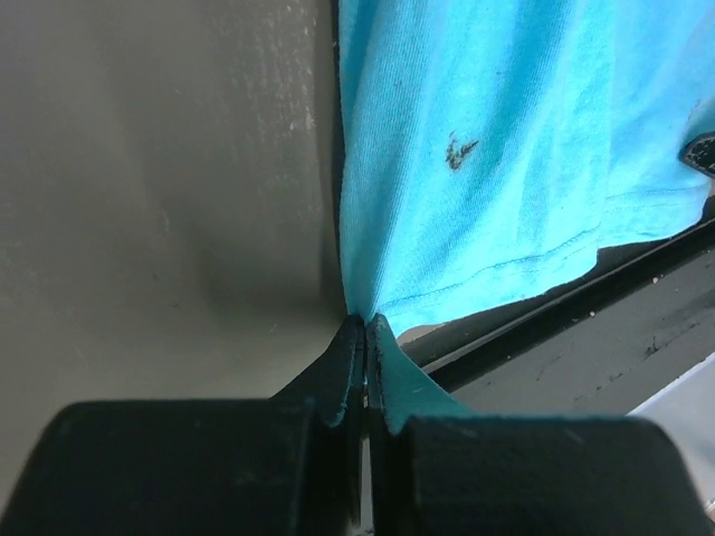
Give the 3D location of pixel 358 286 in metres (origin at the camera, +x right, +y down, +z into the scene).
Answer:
(-0.002, 0.006, 0.137)

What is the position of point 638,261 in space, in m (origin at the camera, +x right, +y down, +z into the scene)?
(0.159, -0.004, 0.249)

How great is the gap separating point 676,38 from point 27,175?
20.0cm

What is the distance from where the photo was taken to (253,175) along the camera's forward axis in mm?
112

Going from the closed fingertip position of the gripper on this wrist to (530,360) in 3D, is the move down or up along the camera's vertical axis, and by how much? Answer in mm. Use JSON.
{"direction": "down", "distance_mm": 27}

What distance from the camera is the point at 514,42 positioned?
12.2cm

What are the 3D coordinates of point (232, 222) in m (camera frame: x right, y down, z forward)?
(-0.034, -0.012, 0.115)

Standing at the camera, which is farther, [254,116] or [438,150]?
[438,150]

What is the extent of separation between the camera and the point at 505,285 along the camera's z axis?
16.4 centimetres

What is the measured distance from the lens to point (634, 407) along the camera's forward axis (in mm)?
313

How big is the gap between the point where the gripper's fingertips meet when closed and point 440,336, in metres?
0.05

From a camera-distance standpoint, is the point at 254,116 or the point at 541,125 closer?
the point at 254,116

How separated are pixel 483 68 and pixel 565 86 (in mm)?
32

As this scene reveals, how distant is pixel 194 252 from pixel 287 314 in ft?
0.12

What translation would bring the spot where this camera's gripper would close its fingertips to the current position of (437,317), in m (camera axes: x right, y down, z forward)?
(0.026, -0.001, 0.008)

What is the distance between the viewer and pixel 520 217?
153mm

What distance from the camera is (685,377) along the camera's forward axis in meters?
0.34

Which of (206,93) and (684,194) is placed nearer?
(206,93)

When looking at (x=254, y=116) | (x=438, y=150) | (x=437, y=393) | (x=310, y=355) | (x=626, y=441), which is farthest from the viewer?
(x=310, y=355)

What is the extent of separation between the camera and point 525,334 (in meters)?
0.22

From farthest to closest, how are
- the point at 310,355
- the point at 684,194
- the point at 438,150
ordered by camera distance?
the point at 684,194 → the point at 310,355 → the point at 438,150

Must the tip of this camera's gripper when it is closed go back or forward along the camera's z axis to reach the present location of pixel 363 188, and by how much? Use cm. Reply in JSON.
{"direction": "back", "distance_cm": 2.6}

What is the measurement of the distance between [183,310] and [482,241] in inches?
3.75

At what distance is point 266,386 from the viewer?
0.479 ft

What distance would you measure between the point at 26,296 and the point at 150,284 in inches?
1.02

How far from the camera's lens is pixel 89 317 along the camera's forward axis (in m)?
0.11

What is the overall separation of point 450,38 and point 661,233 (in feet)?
0.51
